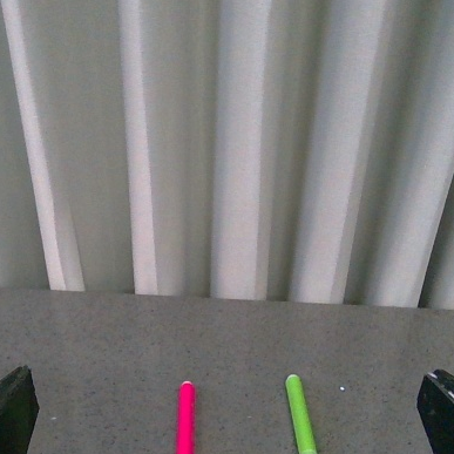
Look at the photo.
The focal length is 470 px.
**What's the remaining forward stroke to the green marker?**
0.229 meters

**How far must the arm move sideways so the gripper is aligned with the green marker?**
right by 0.103 meters

